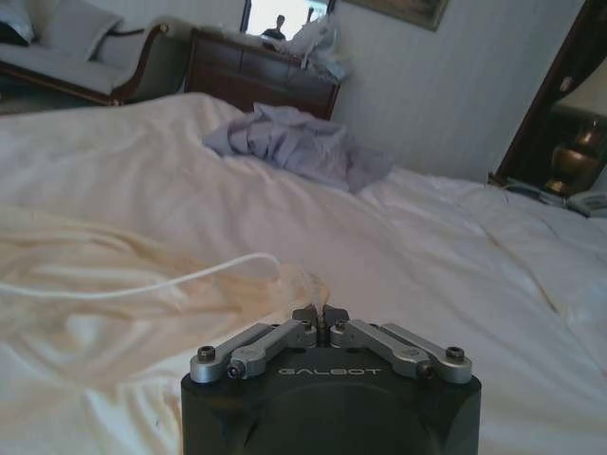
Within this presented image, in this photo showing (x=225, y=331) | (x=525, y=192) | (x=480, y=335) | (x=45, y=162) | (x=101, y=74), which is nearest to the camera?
(x=225, y=331)

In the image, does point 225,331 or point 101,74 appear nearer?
point 225,331

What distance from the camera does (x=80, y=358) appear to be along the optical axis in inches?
10.90

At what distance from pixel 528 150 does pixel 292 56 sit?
2.078 meters

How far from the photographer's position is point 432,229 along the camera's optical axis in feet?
2.621

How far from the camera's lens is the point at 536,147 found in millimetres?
3030

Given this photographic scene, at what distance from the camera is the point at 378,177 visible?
45.25 inches

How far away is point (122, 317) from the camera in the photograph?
31.4cm

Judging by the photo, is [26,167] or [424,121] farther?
[424,121]

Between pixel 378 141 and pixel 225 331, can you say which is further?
pixel 378 141

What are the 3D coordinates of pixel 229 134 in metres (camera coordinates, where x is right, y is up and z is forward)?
(-0.166, 0.225, 0.875)

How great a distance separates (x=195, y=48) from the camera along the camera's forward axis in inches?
107.74

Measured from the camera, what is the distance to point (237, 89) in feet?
9.238

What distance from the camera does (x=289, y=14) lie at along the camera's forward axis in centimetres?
296.4

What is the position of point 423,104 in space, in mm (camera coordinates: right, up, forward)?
(1056, 1067, 3160)

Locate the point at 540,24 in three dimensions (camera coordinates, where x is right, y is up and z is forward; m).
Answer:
(1.850, 1.582, 2.837)

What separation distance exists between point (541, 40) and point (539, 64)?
0.583 feet

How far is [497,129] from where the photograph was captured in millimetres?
3159

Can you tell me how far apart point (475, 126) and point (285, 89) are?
1.675 meters

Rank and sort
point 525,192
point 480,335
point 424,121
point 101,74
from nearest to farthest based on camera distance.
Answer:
point 480,335, point 525,192, point 101,74, point 424,121

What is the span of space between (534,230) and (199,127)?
0.908 m

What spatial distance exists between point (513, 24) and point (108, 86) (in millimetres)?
3094

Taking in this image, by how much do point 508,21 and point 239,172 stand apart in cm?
310.7
